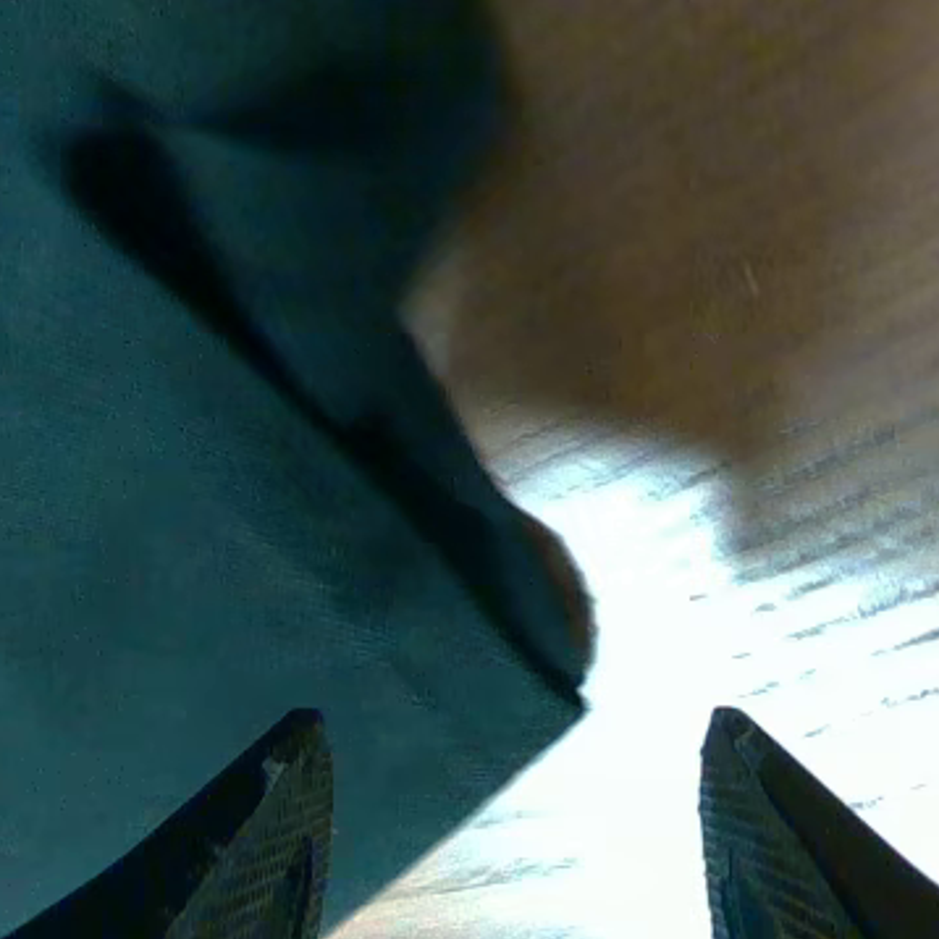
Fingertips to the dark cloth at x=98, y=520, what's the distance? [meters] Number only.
0.08

